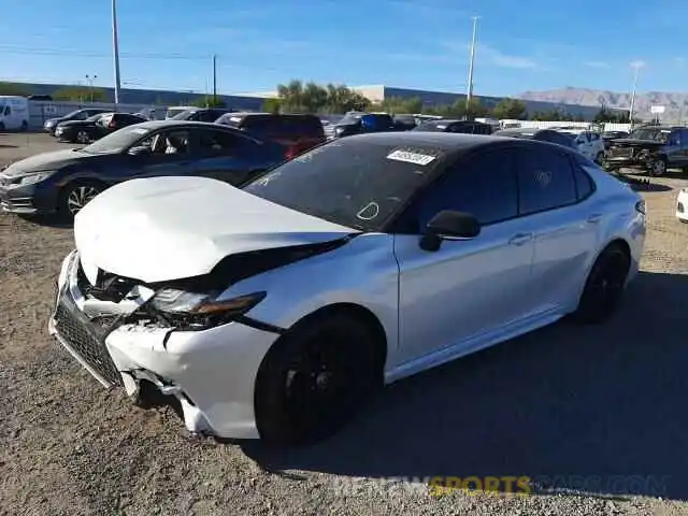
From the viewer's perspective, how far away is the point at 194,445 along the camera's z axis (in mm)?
3137

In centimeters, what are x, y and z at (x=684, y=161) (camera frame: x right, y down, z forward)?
(1052, -298, 1900)

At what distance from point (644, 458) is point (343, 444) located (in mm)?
1557

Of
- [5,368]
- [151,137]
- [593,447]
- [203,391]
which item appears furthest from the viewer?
[151,137]

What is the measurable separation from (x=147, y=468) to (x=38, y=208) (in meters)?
6.27

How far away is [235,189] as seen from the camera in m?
4.13

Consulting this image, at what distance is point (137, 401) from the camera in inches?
112

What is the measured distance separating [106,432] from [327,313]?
135cm

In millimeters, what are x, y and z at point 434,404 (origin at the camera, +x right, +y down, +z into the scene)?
(535, 865, 3619)

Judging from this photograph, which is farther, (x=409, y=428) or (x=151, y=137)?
(x=151, y=137)

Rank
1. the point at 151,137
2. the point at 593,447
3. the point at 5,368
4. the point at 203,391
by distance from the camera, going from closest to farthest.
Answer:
the point at 203,391 < the point at 593,447 < the point at 5,368 < the point at 151,137

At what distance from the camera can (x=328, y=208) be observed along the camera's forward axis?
363 centimetres

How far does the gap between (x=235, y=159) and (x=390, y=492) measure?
23.5 ft

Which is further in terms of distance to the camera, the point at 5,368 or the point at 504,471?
the point at 5,368

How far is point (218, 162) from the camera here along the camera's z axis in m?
9.10

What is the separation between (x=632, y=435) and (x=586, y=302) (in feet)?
5.46

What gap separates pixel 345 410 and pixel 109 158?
21.8ft

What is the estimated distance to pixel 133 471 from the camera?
9.50 feet

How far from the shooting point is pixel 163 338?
2.64 metres

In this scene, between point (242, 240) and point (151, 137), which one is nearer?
point (242, 240)

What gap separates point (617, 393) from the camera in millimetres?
3875

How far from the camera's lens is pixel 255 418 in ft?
9.37

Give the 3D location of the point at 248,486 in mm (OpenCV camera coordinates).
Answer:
(-437, 1049, 2820)
